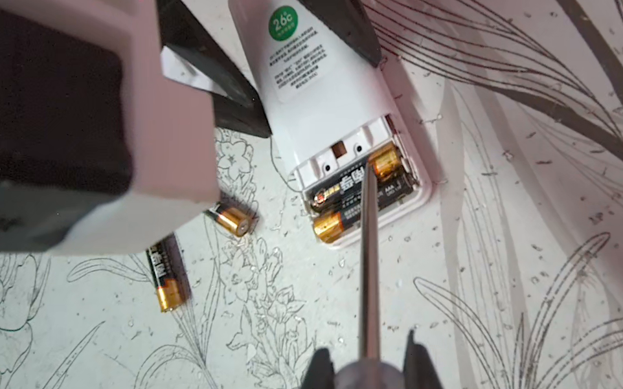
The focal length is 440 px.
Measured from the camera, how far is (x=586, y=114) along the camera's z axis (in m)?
0.145

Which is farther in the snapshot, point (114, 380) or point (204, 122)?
point (114, 380)

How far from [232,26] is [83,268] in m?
0.158

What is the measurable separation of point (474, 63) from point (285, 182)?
99 mm

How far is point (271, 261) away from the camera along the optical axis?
0.214 meters

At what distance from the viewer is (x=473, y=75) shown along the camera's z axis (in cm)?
16.6

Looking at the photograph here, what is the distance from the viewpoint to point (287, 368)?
208 mm

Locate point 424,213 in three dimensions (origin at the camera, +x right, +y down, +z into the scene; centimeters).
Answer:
(4.6, 0.6, 17.6)

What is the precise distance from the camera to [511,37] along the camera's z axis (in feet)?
0.519

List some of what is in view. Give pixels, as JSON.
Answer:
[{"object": "batteries", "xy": [352, 183]}]

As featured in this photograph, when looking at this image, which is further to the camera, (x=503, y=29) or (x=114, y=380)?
(x=114, y=380)

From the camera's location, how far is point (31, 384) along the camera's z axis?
29.9 centimetres

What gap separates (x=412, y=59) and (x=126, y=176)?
0.137 metres

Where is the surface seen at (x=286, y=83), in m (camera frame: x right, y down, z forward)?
(-0.010, -0.046, 0.189)

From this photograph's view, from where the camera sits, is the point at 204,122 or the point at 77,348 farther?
the point at 77,348

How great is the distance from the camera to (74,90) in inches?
2.94

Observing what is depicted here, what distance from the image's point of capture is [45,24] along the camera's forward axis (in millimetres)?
77

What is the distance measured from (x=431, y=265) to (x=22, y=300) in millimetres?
263
